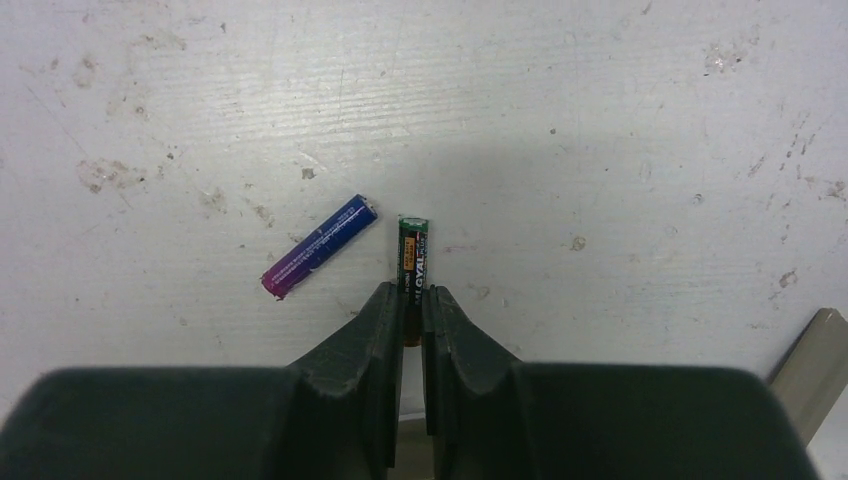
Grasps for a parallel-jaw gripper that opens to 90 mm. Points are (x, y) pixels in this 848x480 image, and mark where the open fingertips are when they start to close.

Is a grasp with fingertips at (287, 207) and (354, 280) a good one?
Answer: Yes

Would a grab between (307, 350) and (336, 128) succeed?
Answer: No

